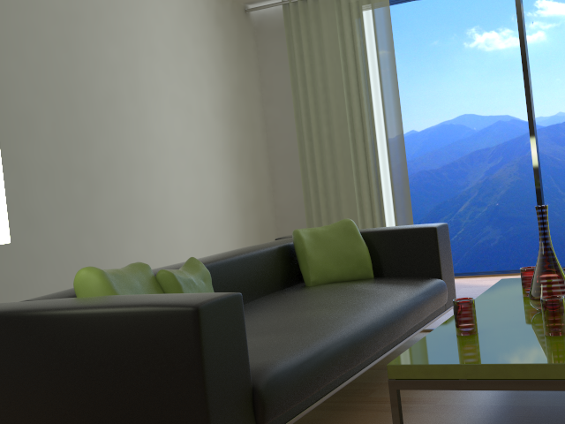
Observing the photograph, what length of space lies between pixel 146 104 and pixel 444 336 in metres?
3.66

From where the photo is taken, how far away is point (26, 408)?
8.18 ft

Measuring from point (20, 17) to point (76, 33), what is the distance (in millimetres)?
466

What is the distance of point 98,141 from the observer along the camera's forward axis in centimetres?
528

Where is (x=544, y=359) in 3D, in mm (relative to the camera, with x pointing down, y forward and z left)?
(423, 2205, -748)

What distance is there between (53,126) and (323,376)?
2.89 meters

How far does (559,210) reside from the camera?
1199cm

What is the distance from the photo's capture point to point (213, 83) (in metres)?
6.58

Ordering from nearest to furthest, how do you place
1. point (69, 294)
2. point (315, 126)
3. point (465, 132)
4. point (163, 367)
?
point (163, 367)
point (69, 294)
point (315, 126)
point (465, 132)

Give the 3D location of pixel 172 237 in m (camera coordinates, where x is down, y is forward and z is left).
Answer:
(0.19, 5.91, 0.81)

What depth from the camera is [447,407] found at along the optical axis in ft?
9.94

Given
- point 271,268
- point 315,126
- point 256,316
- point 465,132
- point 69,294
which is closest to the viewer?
point 69,294

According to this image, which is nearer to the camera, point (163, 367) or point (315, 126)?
point (163, 367)

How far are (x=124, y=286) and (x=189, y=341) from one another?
26.9 inches

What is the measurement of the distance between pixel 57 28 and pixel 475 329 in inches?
139

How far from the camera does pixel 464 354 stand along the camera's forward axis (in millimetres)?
2388

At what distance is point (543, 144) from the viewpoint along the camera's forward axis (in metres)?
12.0

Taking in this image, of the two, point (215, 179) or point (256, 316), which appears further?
point (215, 179)

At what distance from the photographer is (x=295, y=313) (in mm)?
3432

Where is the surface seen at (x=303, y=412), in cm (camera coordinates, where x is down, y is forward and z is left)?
(68, 268, -7)

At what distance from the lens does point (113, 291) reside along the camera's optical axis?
8.91 feet

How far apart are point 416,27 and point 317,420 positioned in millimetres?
10184

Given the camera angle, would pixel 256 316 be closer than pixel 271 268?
Yes
